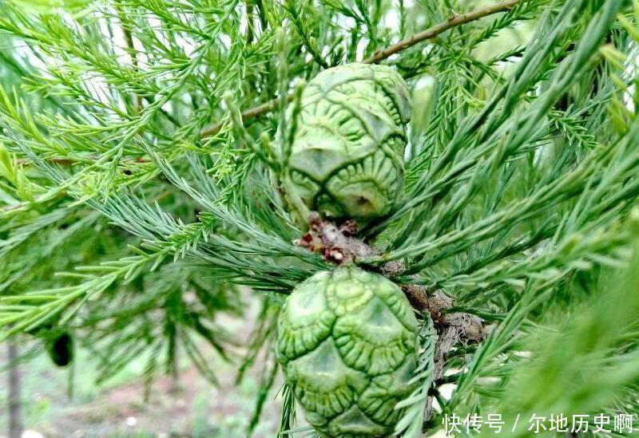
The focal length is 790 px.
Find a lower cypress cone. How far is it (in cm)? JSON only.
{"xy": [349, 351], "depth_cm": 11.5}
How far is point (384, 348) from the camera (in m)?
0.116
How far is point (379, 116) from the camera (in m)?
0.122
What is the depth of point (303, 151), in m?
0.120
